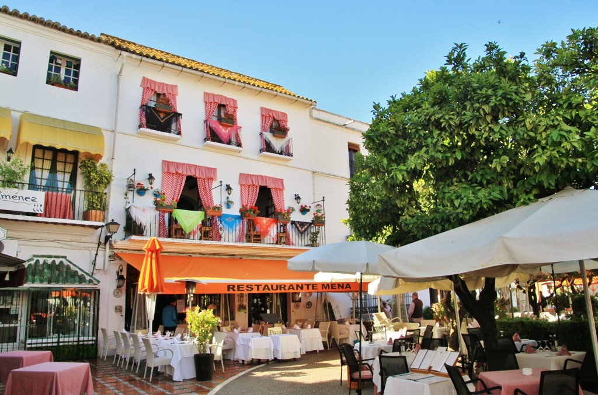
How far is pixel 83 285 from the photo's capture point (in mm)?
12914

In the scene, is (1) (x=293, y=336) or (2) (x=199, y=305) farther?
(2) (x=199, y=305)

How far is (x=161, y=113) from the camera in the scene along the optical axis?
15938 millimetres

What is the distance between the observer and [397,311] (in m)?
20.9

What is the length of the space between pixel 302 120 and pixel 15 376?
15.4 m

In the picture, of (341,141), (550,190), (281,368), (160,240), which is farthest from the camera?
(341,141)

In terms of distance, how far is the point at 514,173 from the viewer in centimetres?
697

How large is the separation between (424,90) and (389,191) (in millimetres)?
2086

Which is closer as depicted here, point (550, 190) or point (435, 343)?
point (550, 190)

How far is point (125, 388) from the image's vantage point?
8.93 meters

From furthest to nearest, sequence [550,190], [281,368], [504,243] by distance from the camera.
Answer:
[281,368] > [550,190] > [504,243]

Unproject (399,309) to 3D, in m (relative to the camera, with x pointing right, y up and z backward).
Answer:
(4.46, -5.00, -20.52)

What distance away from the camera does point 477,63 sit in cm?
784

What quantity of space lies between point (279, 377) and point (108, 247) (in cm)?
705

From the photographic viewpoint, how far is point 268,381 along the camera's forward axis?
31.6 ft

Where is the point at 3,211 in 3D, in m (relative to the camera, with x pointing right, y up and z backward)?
(-7.99, -0.38, -12.45)

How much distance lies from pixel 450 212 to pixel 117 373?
827cm

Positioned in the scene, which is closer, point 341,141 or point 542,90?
point 542,90

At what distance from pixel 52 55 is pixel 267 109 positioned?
7.81 meters

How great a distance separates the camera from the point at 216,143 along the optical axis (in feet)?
54.9

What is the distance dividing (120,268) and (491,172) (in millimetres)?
11253

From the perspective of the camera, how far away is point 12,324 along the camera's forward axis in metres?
11.8

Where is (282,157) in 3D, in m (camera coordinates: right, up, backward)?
(-0.67, 1.59, -18.48)
